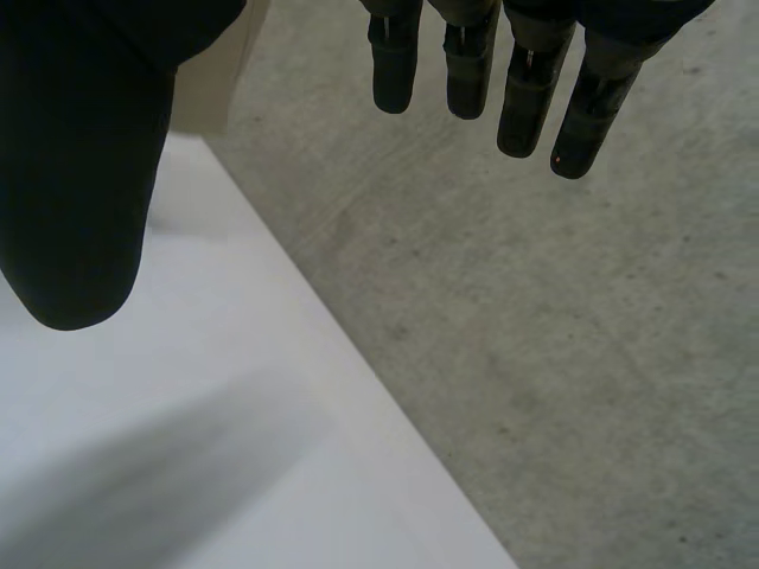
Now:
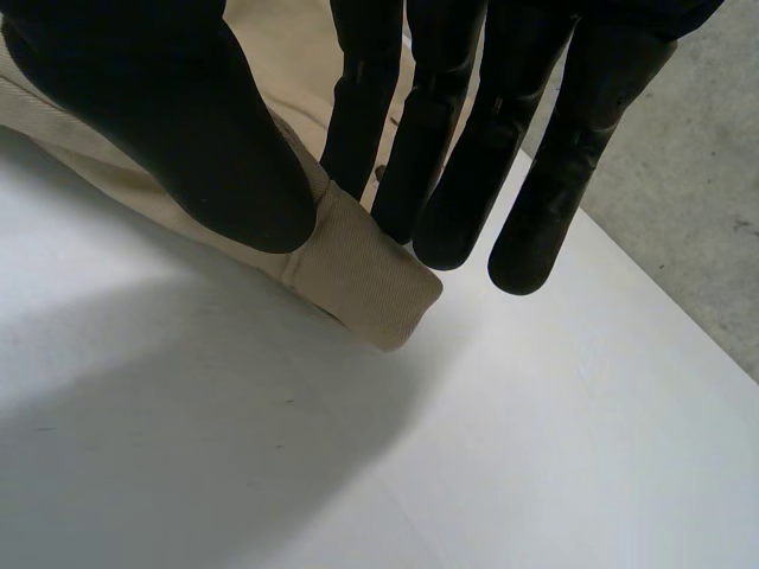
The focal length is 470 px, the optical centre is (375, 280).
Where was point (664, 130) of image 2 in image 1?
[454, 348]
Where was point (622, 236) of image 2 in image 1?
[421, 424]
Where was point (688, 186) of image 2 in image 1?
[469, 394]
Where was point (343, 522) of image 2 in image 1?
out of view
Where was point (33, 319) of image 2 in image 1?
out of view
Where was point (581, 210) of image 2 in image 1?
[392, 398]
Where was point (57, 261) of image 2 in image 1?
out of view
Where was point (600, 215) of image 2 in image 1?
[406, 404]
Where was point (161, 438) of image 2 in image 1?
out of view
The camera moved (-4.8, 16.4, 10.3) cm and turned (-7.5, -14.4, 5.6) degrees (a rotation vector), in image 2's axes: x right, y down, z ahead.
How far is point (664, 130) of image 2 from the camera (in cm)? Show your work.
Same point in image 1: (454, 348)
Lens distortion: small
Without the rotation = (454, 348) rotated by (7.5, 14.4, -5.6) degrees = (586, 274)
Parallax in y = 274 - 130 = 144 px
Pixels from centre = 274 - 280 = -6 px
Depth = (focal length * move down - pixels from centre * move ahead) / parallax = (470 * 16.4 - (-6) * 10.3) / 144 = (7708 - (-61.8)) / 144 = 7769.8 / 144 = 54.0 cm
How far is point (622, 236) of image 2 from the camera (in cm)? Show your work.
Same point in image 1: (421, 424)
Lens distortion: small
Without the rotation = (421, 424) rotated by (7.5, 14.4, -5.6) degrees = (554, 354)
Parallax in y = 354 - 236 = 118 px
Pixels from centre = 354 - 280 = 74 px
Depth = (focal length * move down - pixels from centre * move ahead) / parallax = (470 * 16.4 - 74 * 10.3) / 118 = (7708 - 762.2) / 118 = 6945.8 / 118 = 58.9 cm
